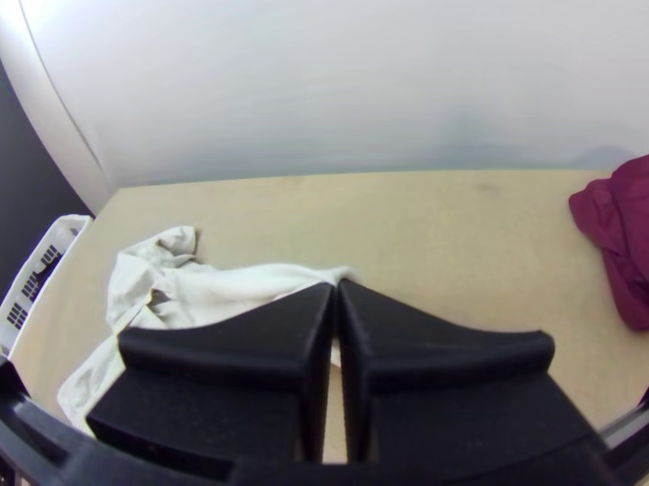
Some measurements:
which of the spot at (390, 166) and the spot at (260, 15) does the camera see from farther away
Answer in JSON.
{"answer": "spot at (390, 166)"}
how far is the spot at (390, 166) from the spot at (197, 147) in real life
In centimetres, please. Answer in JSON.
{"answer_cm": 47.3}
Tell me whether the spot at (197, 147) is closer to the camera than the spot at (430, 76). Answer in JSON.
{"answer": false}
What's the camera's distance to the spot at (294, 25), in centimetres? Answer in JSON.
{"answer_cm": 41.6}
What distance is the spot at (342, 101) from the camera at, in centimetres? Answer in JSON.
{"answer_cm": 51.0}
For the log: distance between the spot at (187, 38) and the spot at (260, 15), in centimetres? Answer in JSON.
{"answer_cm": 18.1}
What's the camera depth reading for the spot at (187, 38), in centimetres? Answer in JSON.
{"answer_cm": 47.3}
